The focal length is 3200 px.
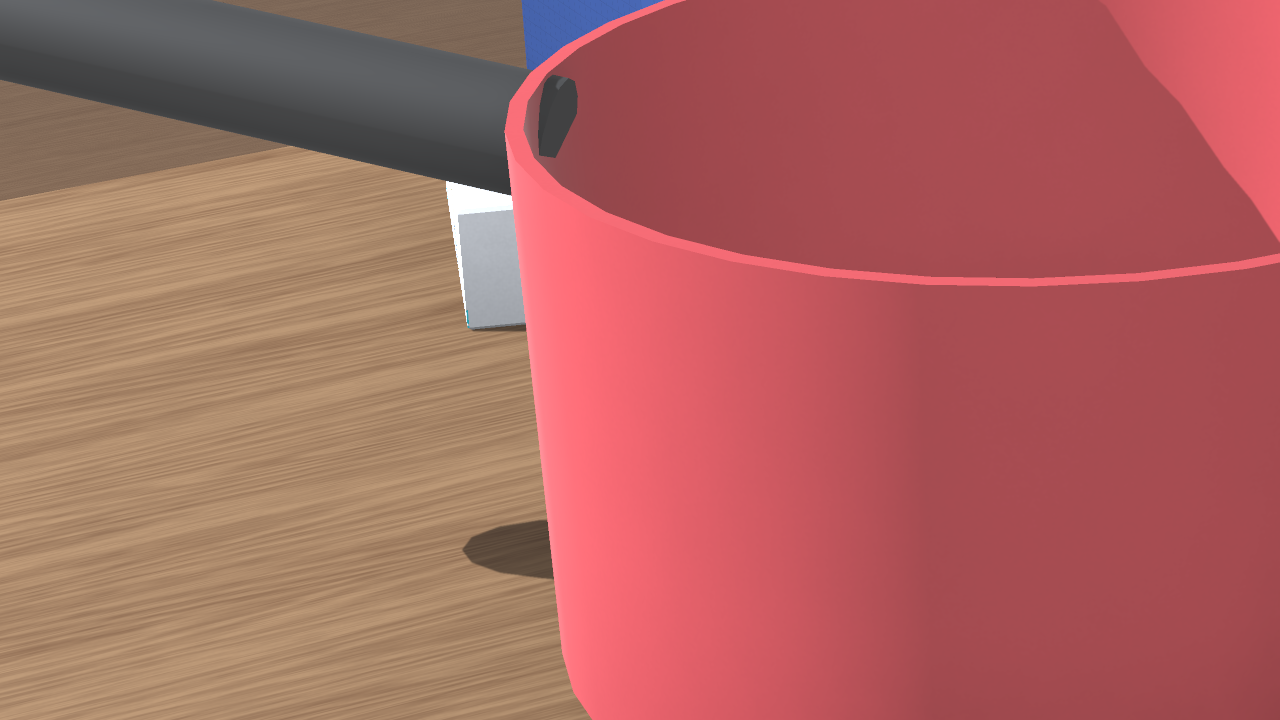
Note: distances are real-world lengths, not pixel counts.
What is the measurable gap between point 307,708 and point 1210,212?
194 millimetres

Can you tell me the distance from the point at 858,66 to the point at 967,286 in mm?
162

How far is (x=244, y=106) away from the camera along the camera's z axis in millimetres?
545

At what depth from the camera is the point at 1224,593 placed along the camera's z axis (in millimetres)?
460

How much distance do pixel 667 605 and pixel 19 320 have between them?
0.863 feet

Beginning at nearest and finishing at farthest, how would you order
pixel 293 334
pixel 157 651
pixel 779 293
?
1. pixel 779 293
2. pixel 157 651
3. pixel 293 334

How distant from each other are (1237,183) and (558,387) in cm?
15.7

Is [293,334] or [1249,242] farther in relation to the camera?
[293,334]

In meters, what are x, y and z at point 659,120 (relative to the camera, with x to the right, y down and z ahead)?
(0.004, -0.043, 0.575)

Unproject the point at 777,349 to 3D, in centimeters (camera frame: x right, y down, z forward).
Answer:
(2.0, -0.2, 45.6)

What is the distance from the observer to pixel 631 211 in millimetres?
573

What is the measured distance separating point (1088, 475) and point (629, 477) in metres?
0.075

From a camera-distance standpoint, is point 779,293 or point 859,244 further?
point 859,244

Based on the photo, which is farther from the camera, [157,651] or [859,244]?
[859,244]

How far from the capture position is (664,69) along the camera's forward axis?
22.56 inches

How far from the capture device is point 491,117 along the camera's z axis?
53.5 centimetres

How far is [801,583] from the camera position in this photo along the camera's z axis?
0.471 m

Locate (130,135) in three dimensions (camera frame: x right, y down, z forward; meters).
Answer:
(-0.589, -0.260, 3.701)

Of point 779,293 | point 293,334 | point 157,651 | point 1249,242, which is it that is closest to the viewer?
point 779,293

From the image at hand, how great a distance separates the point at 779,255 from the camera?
60.2 cm

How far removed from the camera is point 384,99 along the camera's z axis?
0.538 metres

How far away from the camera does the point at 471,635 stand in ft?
1.830
